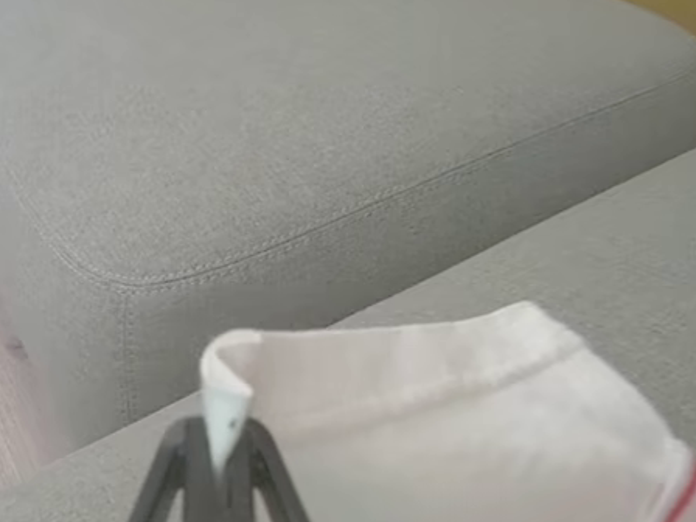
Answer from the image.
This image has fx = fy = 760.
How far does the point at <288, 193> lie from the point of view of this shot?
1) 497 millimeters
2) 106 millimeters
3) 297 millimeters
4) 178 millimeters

1)

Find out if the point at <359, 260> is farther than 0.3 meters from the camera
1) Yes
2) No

1)

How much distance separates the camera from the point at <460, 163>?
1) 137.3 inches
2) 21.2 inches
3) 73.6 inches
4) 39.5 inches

2)

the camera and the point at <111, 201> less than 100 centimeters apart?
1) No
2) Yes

2)

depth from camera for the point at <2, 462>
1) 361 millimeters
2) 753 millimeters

2)

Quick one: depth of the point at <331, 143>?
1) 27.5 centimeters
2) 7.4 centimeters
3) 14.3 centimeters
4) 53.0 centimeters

4)

